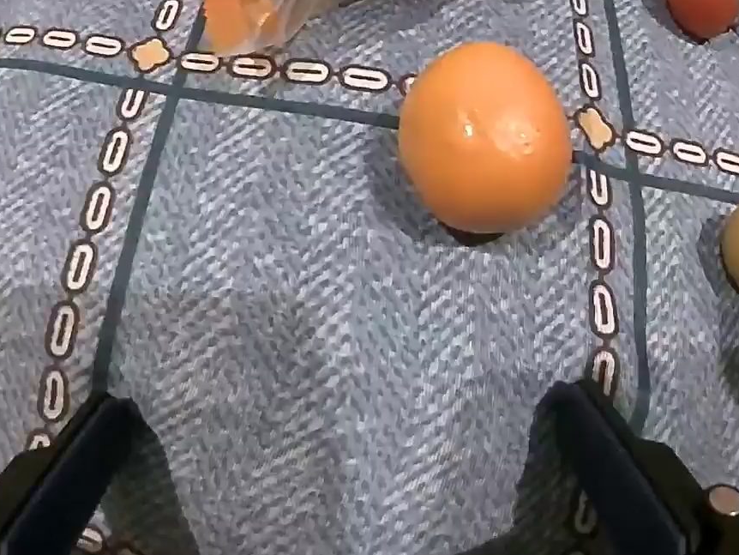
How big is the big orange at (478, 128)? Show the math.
Real size ~ 4.0 cm
Opposite edges: (442, 52), (525, 227)
Size in pixels = sqrt((525 - 442)**2 + (227 - 52)**2) = 194 px
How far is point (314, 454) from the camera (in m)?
0.104
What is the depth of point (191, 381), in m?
0.110
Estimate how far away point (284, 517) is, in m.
0.098
